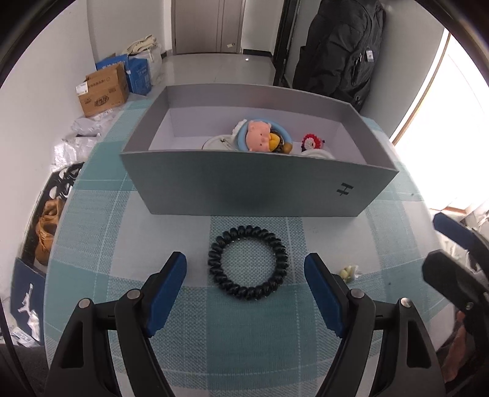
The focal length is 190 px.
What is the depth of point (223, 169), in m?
0.10
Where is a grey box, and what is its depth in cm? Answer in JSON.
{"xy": [175, 177], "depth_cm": 10.0}
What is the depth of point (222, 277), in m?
0.11
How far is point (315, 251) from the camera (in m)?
0.13
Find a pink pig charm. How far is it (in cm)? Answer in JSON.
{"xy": [259, 130], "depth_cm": 14.0}
